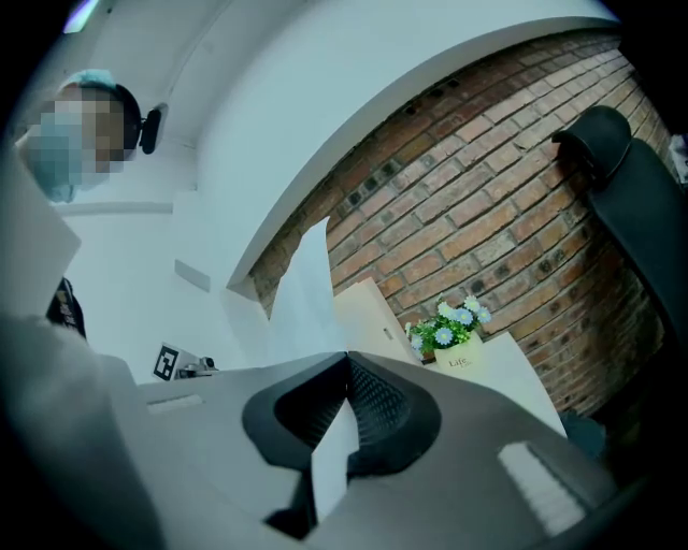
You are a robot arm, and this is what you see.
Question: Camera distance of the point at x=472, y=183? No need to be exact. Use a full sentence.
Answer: Measured from the camera, the point at x=472, y=183 is 33 cm away.

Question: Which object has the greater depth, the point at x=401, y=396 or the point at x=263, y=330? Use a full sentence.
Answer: Of the point at x=401, y=396 and the point at x=263, y=330, the one farther from the camera is the point at x=263, y=330.

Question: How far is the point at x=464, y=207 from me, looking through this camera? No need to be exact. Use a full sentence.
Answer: The camera sees the point at x=464, y=207 at a depth of 35 cm.

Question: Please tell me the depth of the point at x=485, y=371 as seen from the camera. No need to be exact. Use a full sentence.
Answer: In this image, the depth of the point at x=485, y=371 is roughly 26 cm.

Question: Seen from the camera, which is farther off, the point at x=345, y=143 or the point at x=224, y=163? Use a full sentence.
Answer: Comparing the point at x=224, y=163 and the point at x=345, y=143, the more distant object is the point at x=224, y=163.

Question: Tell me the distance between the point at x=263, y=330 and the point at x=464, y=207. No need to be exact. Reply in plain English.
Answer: Straight-line distance, the point at x=263, y=330 to the point at x=464, y=207: 98 cm.

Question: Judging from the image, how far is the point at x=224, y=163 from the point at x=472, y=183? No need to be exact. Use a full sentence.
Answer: The segment joining the point at x=224, y=163 and the point at x=472, y=183 has a length of 87 cm.

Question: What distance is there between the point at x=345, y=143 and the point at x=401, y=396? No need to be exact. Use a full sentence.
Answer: Between the point at x=345, y=143 and the point at x=401, y=396, the distance is 54 cm.

